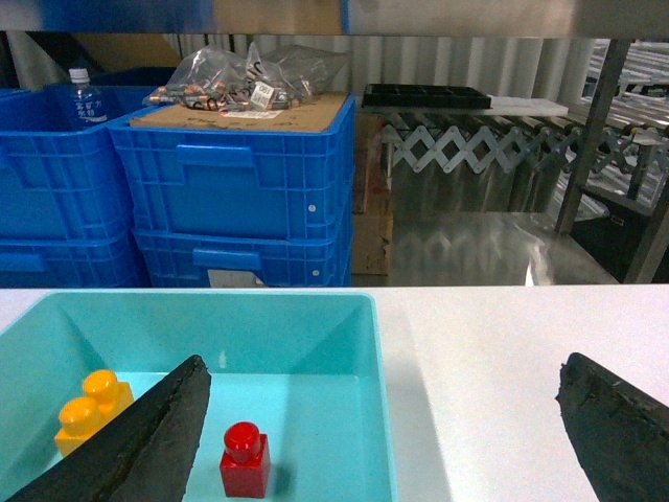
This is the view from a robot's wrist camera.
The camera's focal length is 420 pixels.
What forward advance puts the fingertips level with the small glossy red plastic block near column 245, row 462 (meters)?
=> That'd be 0.117 m.
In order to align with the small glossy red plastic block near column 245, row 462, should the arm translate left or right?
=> Looks like left.
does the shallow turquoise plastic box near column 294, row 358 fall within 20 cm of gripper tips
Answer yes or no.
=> no
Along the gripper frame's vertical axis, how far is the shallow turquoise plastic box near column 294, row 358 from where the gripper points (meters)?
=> Go 0.233 m down.
